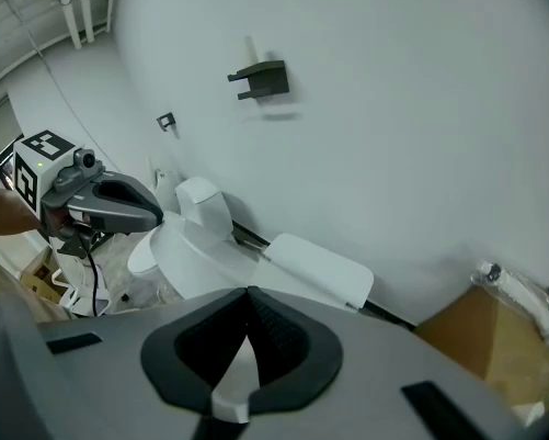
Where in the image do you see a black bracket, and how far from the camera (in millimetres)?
(262,80), 443 mm

